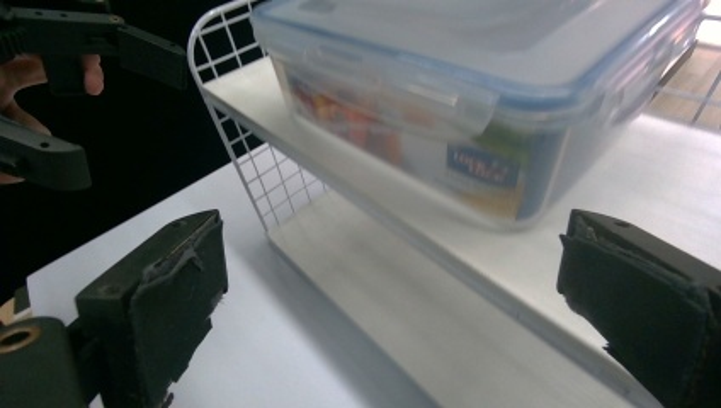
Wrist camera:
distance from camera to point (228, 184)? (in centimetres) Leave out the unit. 54.4
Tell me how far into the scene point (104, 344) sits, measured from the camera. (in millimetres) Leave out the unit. 60
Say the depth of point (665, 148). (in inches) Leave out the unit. 7.2
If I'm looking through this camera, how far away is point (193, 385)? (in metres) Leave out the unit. 0.337
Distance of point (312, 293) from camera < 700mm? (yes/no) yes
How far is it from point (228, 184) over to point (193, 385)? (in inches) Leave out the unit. 11.3
